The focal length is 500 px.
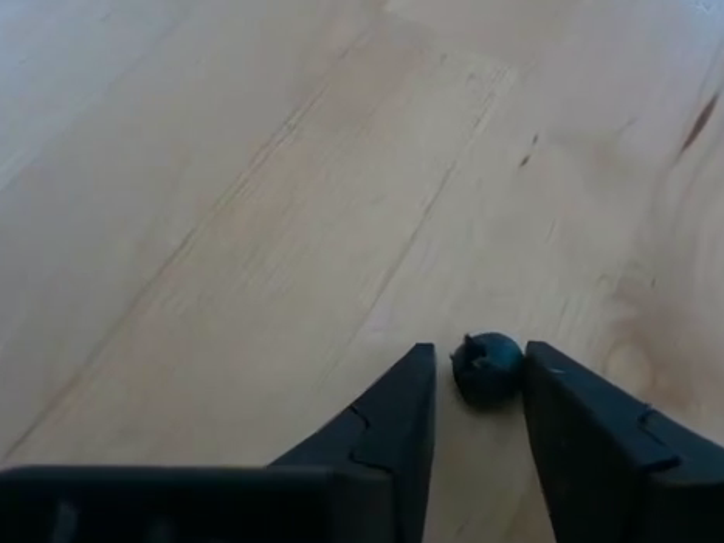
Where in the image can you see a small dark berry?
(486, 370)

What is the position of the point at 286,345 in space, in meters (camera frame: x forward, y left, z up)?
(0.109, 0.016, -0.016)

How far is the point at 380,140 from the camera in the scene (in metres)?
0.127

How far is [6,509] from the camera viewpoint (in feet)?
0.125

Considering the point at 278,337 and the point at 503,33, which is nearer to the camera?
the point at 278,337

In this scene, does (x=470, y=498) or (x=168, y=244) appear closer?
(x=470, y=498)

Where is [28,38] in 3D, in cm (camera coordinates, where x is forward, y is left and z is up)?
(14.3, 8.7, 6.2)

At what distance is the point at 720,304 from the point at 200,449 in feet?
0.387

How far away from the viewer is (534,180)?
12.1 centimetres

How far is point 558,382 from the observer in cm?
7.8

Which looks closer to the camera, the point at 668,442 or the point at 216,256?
the point at 668,442

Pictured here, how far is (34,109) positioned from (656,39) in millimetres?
169

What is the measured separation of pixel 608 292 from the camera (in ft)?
0.360

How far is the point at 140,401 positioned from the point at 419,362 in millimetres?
58

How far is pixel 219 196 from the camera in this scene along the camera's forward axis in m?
0.123

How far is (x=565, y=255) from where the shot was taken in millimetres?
114

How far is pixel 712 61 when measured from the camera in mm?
134

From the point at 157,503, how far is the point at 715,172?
142mm
